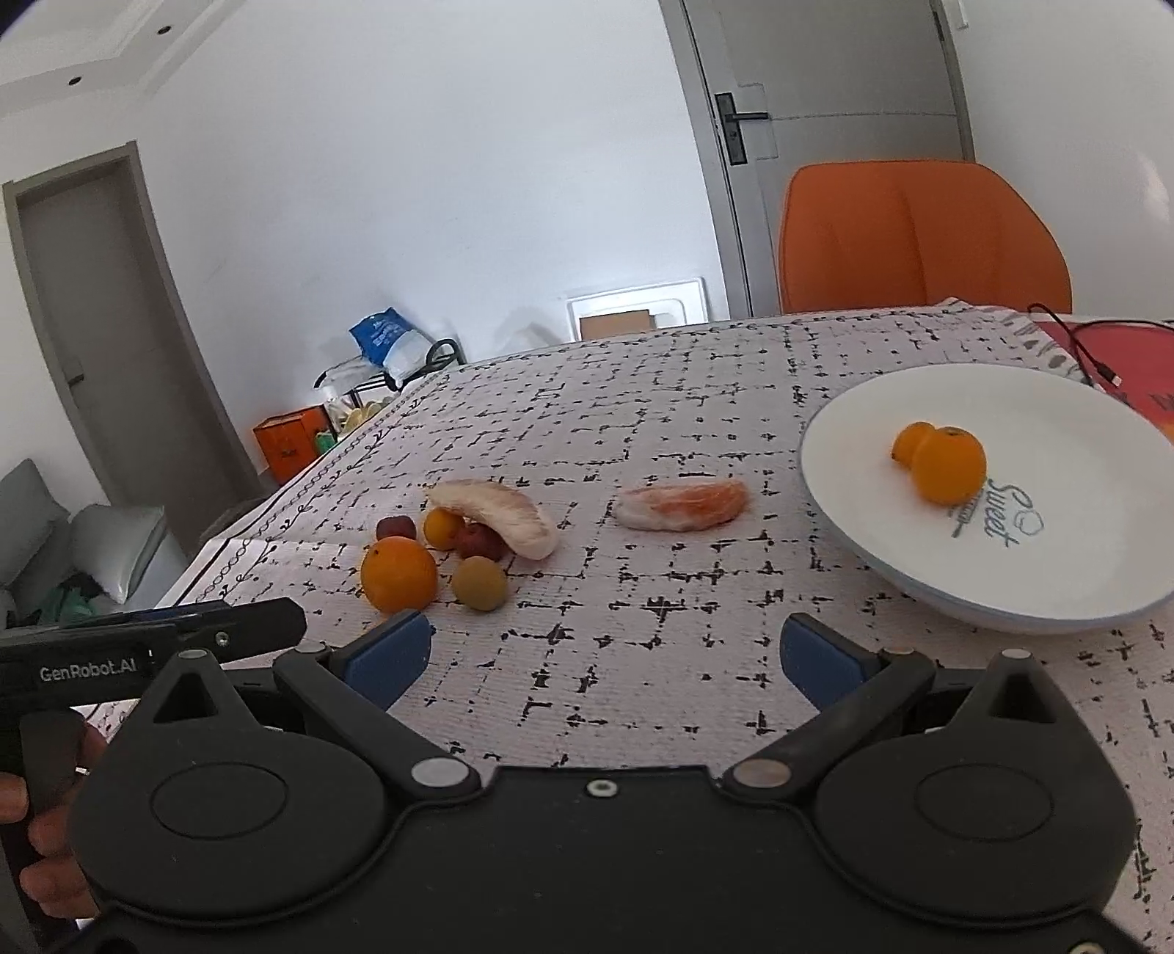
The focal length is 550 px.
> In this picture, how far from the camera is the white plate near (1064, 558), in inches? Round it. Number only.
7
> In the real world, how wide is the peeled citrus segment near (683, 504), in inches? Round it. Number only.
1
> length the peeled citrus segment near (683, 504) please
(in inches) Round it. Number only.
3
